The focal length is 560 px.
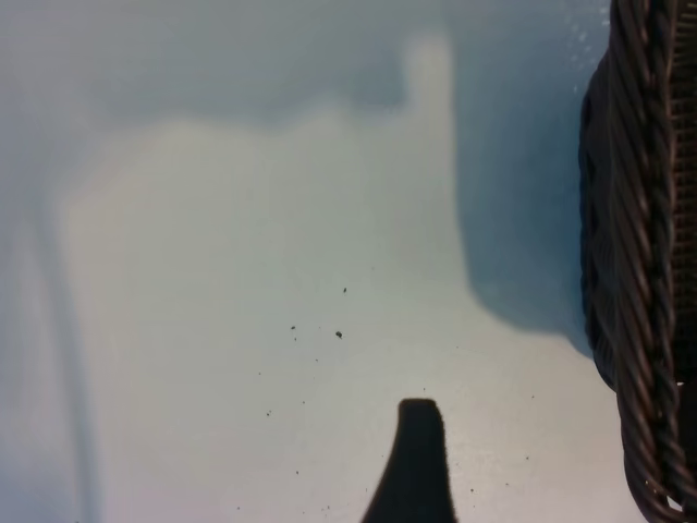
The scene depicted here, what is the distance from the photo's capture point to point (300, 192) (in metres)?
0.239

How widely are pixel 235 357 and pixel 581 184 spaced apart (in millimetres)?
167

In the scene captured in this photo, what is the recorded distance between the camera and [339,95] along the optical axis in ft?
0.769

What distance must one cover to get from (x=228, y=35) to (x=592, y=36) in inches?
5.97

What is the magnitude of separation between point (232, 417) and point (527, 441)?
13.2 cm

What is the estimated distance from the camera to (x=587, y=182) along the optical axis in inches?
9.26

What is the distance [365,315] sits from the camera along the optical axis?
24.6 cm

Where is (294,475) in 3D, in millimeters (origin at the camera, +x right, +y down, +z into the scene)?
(-27, 103, 254)

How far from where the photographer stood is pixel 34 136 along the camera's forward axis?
0.233m

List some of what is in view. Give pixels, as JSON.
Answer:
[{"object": "basket wall", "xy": [643, 272]}]

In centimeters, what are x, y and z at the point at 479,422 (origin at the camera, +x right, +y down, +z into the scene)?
(5.5, 7.8, 25.2)

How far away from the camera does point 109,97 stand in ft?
0.761

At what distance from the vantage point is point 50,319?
0.799 feet

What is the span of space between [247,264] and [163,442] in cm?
8.9

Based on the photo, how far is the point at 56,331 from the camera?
0.244 meters
